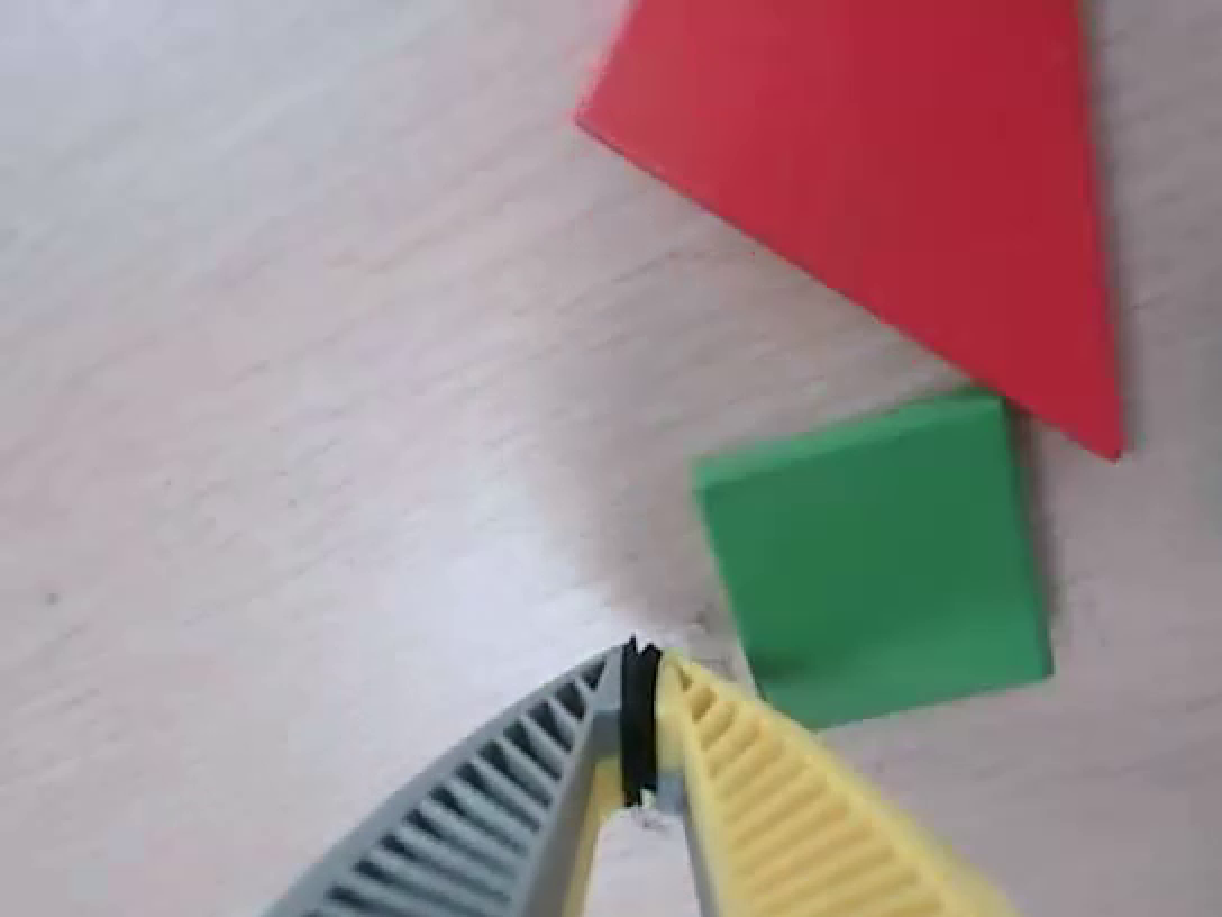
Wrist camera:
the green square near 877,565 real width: 4 cm
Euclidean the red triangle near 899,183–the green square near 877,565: 4 cm
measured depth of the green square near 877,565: 12 cm
